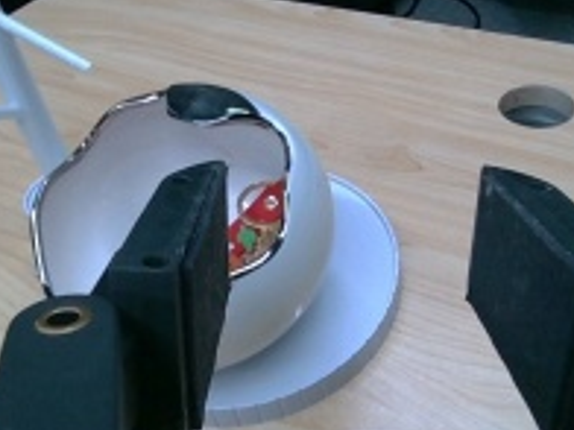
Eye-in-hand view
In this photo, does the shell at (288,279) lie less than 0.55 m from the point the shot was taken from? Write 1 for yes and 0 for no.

1

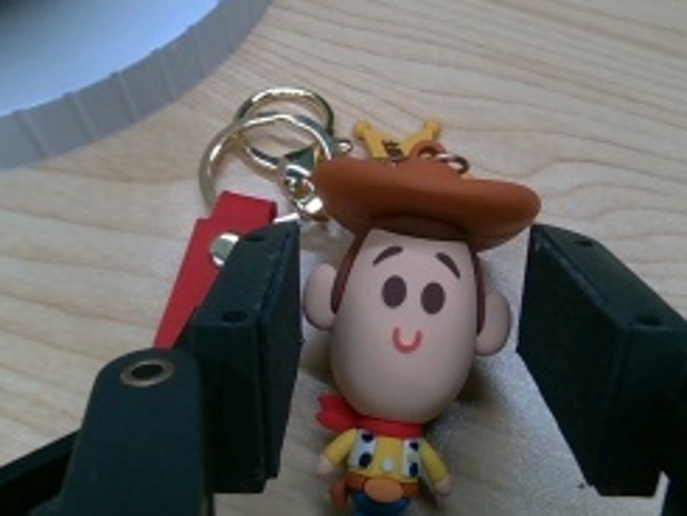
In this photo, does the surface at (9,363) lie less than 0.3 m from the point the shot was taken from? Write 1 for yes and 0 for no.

1

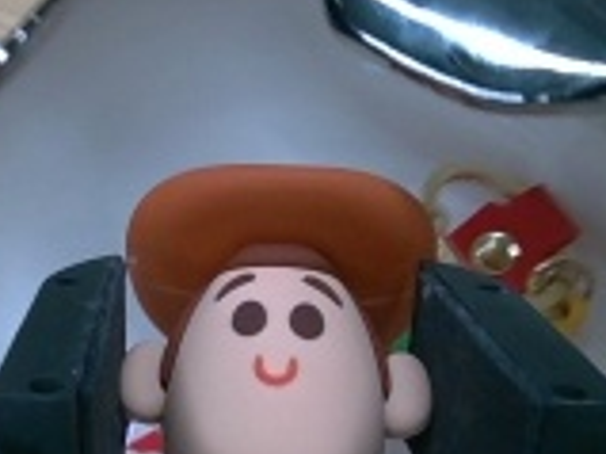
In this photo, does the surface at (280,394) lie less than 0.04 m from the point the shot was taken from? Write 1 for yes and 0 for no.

0

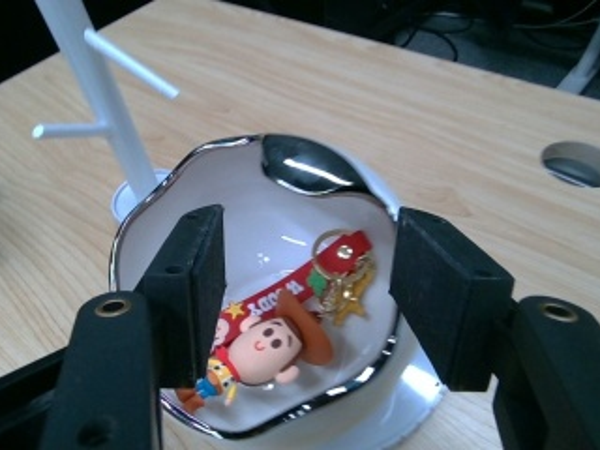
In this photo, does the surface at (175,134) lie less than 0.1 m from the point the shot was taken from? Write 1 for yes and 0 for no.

0

